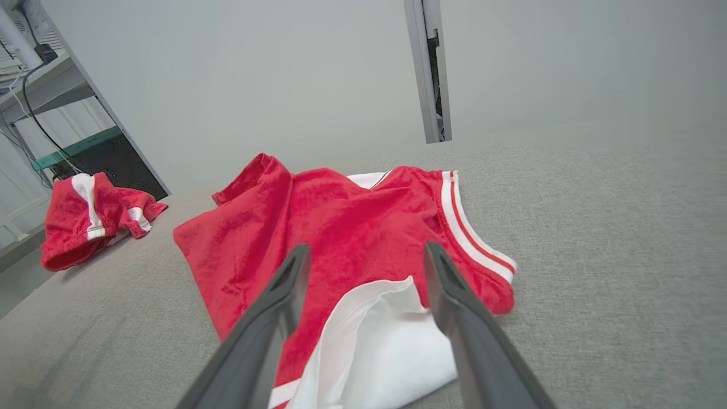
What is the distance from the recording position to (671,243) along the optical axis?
182 millimetres

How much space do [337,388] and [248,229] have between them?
167 millimetres

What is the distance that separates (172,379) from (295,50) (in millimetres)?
691

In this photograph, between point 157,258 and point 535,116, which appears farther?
point 535,116

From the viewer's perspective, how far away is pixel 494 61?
607mm

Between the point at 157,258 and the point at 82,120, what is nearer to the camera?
the point at 157,258

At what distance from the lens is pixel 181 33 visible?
70.6 centimetres

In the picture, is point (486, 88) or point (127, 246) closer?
point (127, 246)

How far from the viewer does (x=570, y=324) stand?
0.161 meters

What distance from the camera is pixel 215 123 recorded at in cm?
83.1

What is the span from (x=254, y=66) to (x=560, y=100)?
2.419 feet

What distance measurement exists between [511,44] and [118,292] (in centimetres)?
79.6

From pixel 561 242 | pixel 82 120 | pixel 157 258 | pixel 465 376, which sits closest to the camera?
pixel 465 376

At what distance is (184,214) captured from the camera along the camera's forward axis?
467 millimetres

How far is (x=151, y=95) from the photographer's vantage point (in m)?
0.818

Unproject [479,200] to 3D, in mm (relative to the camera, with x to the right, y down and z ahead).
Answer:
(115, -4, 274)

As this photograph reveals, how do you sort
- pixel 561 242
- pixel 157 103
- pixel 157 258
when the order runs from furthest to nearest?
pixel 157 103
pixel 157 258
pixel 561 242

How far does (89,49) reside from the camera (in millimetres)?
770

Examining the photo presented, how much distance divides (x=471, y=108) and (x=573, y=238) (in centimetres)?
54.0

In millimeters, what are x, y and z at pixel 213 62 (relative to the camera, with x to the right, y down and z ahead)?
(-390, -374, 733)

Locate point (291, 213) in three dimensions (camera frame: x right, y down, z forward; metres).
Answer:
(-0.071, 0.009, 0.283)

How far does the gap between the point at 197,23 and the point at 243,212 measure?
689 mm

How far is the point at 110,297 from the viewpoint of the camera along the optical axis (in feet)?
1.083
